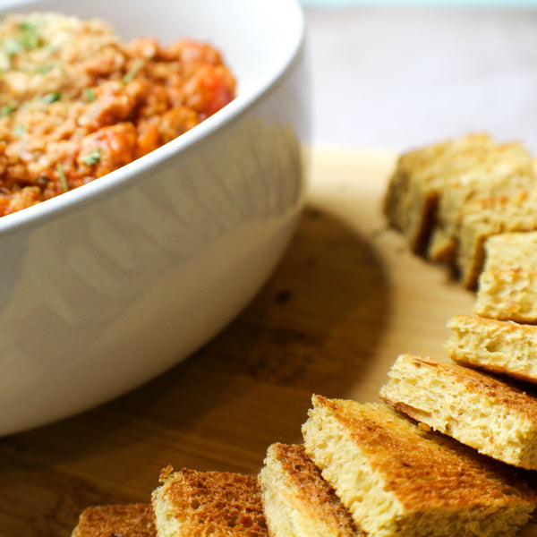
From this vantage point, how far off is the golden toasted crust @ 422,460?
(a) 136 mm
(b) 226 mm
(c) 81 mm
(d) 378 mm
b
